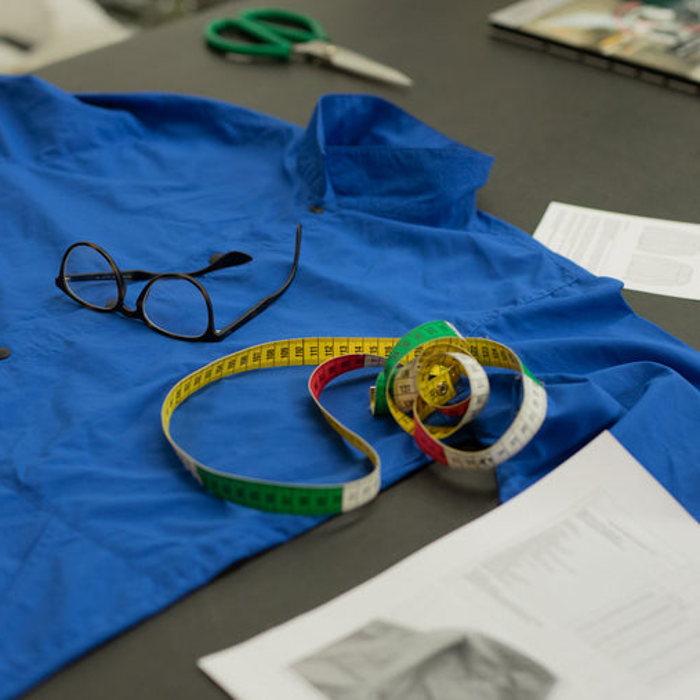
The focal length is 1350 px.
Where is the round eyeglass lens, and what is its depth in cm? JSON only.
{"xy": [177, 307], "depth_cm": 90.2}
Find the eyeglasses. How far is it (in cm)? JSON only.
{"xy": [158, 293], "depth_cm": 91.3}
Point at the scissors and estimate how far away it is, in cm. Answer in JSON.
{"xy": [292, 42], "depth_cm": 128.1}
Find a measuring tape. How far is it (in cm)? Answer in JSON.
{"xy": [402, 392], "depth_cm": 81.1}
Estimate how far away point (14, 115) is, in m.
1.079
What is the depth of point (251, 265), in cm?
93.4
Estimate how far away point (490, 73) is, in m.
1.225
